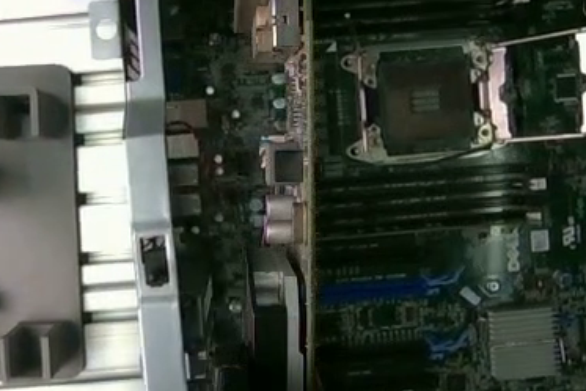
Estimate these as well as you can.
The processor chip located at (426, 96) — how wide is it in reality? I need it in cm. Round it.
approximately 6cm

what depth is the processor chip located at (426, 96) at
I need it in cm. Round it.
approximately 39cm

